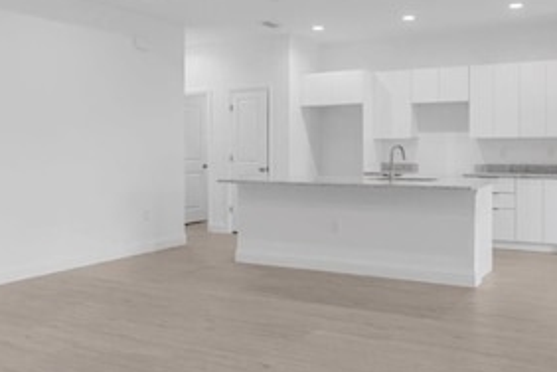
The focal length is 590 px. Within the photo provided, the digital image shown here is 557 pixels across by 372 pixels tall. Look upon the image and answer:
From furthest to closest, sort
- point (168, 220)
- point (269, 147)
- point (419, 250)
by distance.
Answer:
point (269, 147) > point (168, 220) > point (419, 250)

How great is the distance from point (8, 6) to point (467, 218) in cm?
456

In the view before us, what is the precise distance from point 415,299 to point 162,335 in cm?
197

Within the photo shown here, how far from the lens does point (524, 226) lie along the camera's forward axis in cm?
696

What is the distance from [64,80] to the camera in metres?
6.11

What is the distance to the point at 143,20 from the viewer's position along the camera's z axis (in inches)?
273

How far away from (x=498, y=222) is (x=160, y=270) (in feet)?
13.3

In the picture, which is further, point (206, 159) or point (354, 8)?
point (206, 159)

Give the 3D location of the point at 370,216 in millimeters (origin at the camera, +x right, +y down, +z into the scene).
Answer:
(890, 283, 5617)

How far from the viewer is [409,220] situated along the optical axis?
17.7 ft

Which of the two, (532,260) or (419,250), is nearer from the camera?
(419,250)

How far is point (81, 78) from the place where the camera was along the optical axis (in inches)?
247

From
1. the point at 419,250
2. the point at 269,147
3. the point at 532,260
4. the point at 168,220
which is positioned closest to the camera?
the point at 419,250

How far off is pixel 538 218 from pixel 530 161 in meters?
1.15

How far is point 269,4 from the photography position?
6.39 metres

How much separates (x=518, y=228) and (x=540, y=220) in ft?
0.91

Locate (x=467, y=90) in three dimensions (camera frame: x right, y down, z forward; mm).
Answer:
(2480, -1257, 7530)

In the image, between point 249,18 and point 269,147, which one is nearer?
point 249,18

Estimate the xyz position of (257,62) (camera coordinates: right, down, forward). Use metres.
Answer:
(-0.28, -1.85, 8.80)

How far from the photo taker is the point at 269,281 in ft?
17.9

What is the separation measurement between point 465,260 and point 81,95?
415 cm

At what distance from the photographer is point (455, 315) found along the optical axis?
4225mm

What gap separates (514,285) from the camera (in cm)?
510
